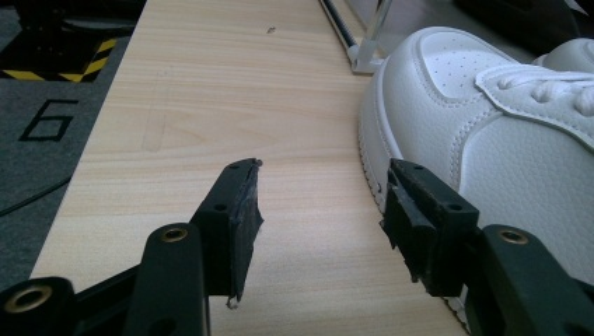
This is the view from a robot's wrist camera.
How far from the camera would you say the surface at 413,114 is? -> 0.145 meters
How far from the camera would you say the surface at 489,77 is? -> 0.134 meters
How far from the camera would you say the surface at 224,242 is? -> 0.071 meters
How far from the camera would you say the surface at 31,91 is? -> 1.013 meters
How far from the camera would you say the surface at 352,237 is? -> 0.145 meters
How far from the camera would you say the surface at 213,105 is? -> 0.194 meters
